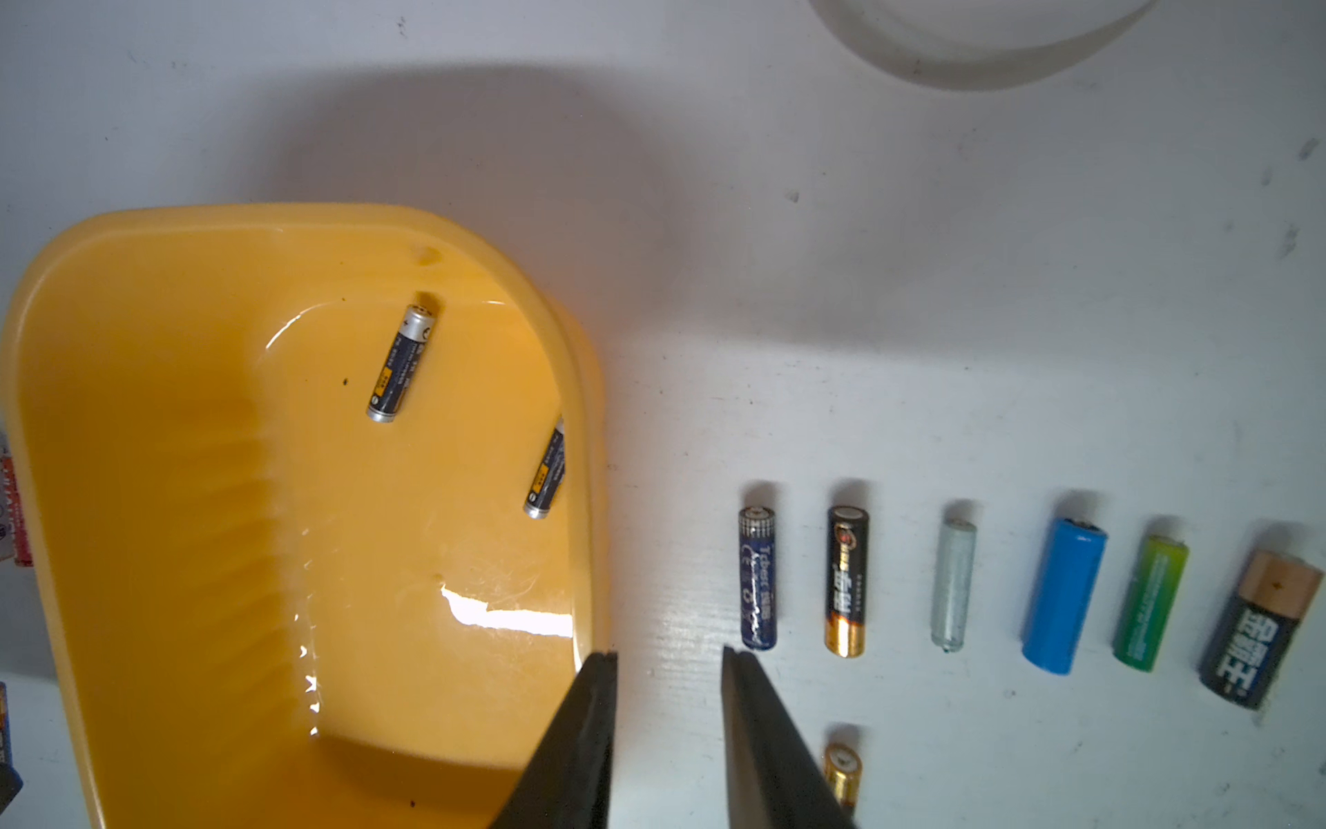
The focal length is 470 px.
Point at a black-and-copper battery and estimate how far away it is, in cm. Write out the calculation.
Position in the image: (416, 326)
Opposite edges: (378, 421), (423, 307)
Apparent size = sqrt((423 - 378)**2 + (421 - 307)**2) = 123 px
Real size ~ 4.4 cm
Depth = focal length * real size / apparent size = 470 * 4.4 / 123 = 16.8 cm
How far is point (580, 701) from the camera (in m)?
0.078
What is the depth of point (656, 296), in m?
0.167
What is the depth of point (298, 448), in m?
0.189
